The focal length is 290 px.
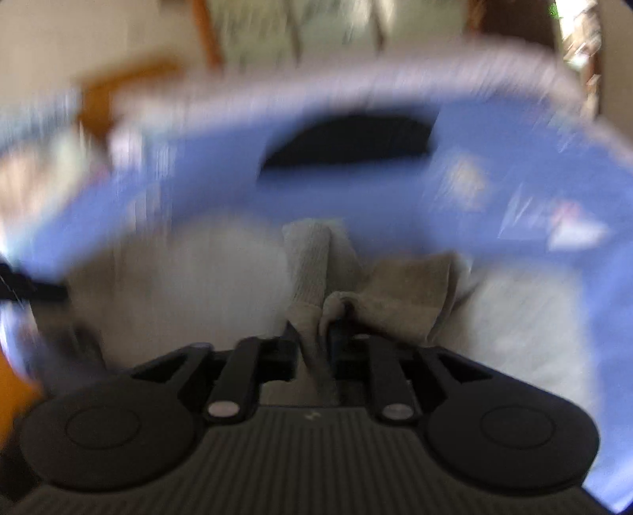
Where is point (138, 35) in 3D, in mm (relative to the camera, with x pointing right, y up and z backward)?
(-1152, 1451, -1243)

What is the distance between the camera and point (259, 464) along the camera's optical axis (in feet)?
0.139

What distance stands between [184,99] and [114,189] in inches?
24.79

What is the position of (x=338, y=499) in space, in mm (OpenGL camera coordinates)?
(4, -38, -35)

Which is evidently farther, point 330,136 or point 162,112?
point 162,112

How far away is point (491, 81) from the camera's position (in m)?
0.603

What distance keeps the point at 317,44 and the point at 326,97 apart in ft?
4.724

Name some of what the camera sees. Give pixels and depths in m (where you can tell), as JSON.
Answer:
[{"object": "black garment", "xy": [348, 139], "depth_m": 0.453}, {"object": "grey pants", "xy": [415, 289]}]

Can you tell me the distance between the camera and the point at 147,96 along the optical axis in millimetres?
1110

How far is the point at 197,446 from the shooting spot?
0.047m

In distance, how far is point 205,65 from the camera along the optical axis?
1923 millimetres

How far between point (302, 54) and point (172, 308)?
2214 millimetres

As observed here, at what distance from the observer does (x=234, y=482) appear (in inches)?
1.50

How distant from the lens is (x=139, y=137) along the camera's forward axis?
0.866m

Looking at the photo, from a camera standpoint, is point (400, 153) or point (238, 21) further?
point (238, 21)

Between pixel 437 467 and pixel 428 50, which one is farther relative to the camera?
pixel 428 50

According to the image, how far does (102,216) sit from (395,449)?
779 millimetres

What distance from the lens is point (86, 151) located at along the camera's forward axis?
2.406 ft
